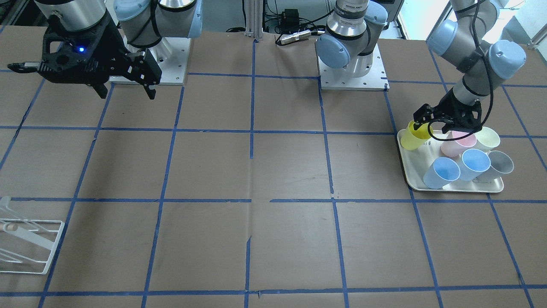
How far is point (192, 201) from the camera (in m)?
0.84
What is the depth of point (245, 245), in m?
0.79
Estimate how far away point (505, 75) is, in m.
0.65
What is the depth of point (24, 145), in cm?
90.5
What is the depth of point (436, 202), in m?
0.87
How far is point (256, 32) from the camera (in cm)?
116.8
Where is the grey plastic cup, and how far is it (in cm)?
(500, 163), 89.4 cm
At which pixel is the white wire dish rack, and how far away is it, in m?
(17, 231), 0.639 m
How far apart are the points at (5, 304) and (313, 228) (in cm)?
75.7
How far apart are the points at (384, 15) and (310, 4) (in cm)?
164.3
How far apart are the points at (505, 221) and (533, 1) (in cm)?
241.8
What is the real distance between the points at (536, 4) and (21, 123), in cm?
329.3
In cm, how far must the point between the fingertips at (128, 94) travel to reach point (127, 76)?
7.5
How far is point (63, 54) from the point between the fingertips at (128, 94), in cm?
17.5
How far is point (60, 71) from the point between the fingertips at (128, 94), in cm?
18.1
